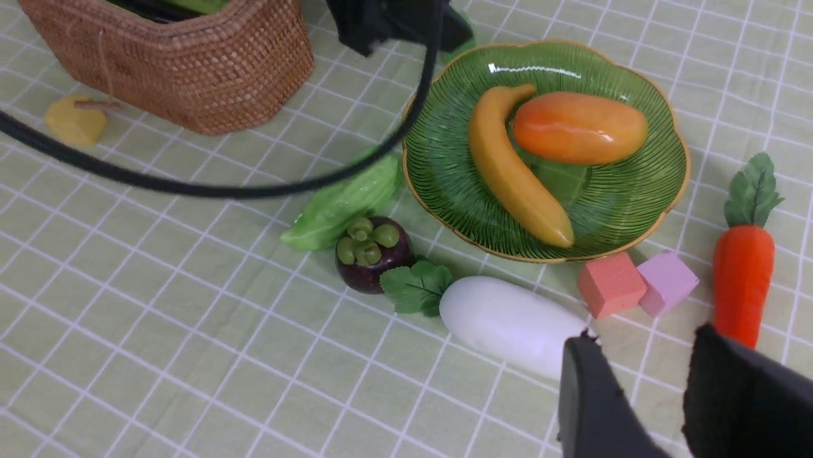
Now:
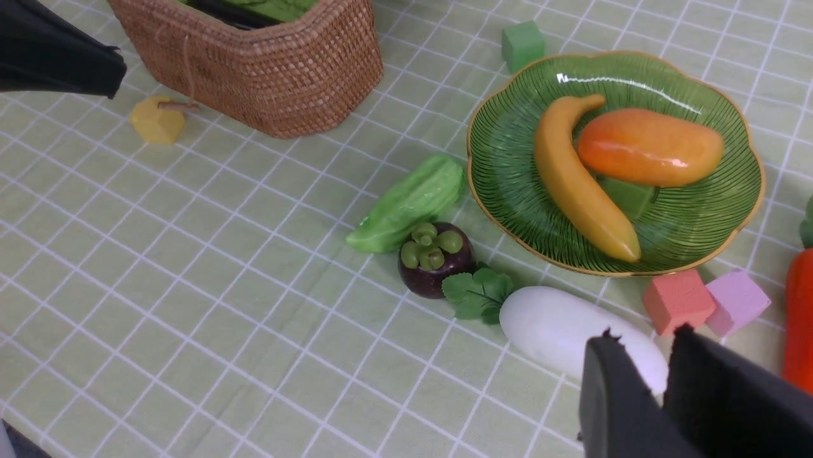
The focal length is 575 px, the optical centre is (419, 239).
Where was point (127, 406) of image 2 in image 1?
[55, 422]
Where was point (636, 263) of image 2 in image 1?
[570, 249]
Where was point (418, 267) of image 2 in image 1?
[355, 263]
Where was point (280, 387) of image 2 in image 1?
[217, 393]
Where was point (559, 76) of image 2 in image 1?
[491, 66]
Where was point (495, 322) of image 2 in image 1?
[436, 314]
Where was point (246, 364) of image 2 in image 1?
[180, 372]
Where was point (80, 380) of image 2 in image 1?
[3, 399]
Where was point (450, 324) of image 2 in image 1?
[391, 319]
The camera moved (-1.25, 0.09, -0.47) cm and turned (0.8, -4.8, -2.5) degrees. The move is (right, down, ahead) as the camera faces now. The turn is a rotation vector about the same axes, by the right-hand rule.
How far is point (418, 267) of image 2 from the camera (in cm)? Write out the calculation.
In image 1: (355, 263)
Lens distortion: small
Without the rotation = (355, 263) rotated by (-0.8, 4.8, 2.5) degrees = (402, 269)
Disparity in x = 402 - 418 = -16 px
Pixels from centre = 402 - 419 = -17 px
Depth = (focal length · move right - pixels from centre · move ahead) / disparity = (575 · (-1.25) - (-17) · (-0.47)) / (-16) = (-718.75 - 7.99) / (-16) = -726.74 / (-16) = 45.4 cm
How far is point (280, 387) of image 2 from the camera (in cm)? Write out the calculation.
In image 1: (217, 393)
Lens distortion: small
Without the rotation = (217, 393) rotated by (-0.8, 4.8, 2.5) degrees = (263, 390)
Disparity in x = 263 - 280 = -17 px
Pixels from centre = 263 - 419 = -156 px
Depth = (focal length · move right - pixels from centre · move ahead) / disparity = (575 · (-1.25) - (-156) · (-0.47)) / (-17) = (-718.75 - 73.32) / (-17) = -792.07 / (-17) = 46.6 cm
